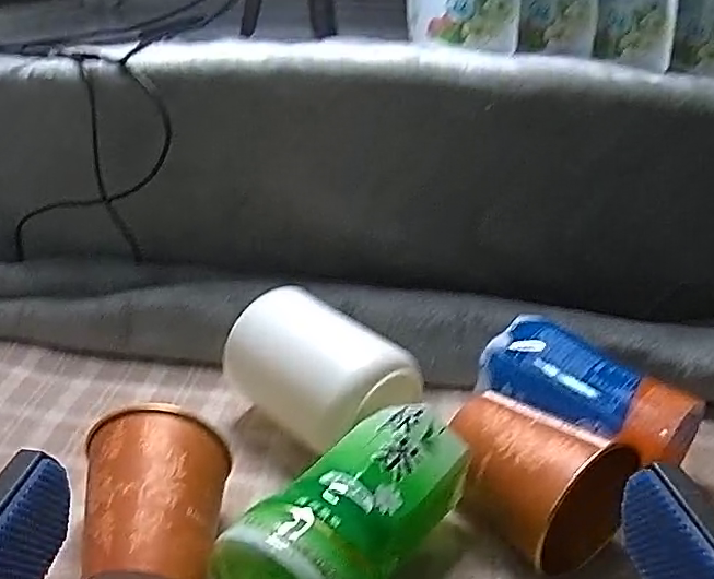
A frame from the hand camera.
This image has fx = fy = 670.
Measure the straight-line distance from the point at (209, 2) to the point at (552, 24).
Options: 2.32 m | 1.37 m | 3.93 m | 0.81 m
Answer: 0.81 m
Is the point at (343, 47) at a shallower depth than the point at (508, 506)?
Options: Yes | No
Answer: No
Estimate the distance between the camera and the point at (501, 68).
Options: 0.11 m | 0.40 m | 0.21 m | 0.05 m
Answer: 0.40 m
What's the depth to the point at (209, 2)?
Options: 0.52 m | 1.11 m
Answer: 1.11 m
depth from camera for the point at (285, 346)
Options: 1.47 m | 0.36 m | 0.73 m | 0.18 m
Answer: 0.36 m
